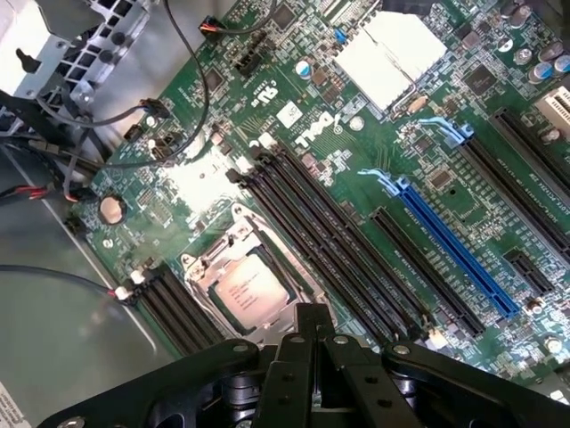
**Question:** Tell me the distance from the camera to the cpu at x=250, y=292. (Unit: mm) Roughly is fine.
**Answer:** 232

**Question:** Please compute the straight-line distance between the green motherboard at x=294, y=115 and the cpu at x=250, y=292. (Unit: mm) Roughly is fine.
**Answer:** 117

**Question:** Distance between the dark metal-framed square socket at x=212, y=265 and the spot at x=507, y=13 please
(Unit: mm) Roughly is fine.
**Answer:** 222

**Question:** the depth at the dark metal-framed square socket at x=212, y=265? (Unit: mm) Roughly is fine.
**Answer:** 240

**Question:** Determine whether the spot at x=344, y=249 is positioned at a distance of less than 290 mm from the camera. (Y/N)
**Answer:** Y

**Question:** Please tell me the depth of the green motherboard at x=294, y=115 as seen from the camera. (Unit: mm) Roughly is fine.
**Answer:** 215

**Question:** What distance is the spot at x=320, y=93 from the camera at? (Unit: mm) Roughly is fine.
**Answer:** 209

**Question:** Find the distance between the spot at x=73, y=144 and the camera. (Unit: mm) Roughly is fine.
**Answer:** 289

